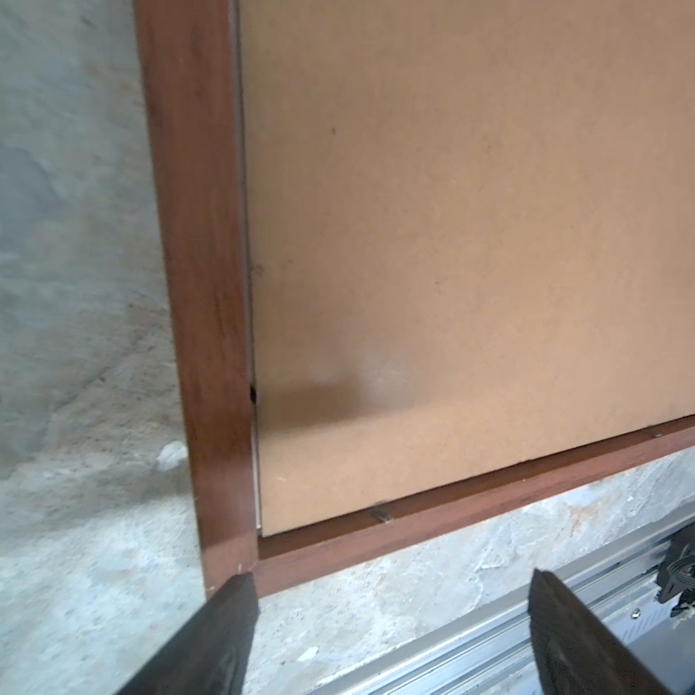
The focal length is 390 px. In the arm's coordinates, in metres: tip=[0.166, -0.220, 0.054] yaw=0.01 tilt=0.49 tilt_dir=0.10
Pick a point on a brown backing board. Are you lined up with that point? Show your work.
Brown backing board: at (186, 44)
Going straight down, the gripper lands at: (331, 481)
Offset right in the image ≈ -0.023 m
Offset up in the image ≈ 0.106 m
Image right, in the arm's axes = (cos(yaw), sin(yaw)) = (cos(0.01), sin(0.01)) = (1.000, 0.010)
Image up, in the arm's axes = (-sin(yaw), cos(yaw)) = (-0.010, 1.000)
Move = offset right × image right + offset up × image up = -0.023 × (1.000, 0.010) + 0.106 × (-0.010, 1.000) = (-0.024, 0.106) m
New position = tip + move = (0.166, -0.220) + (-0.024, 0.106) = (0.142, -0.114) m
Distance to move = √((-0.024)² + 0.106²) = 0.109 m
Lined up (within 0.02 m)? 0.109 ≥ 0.02, so no
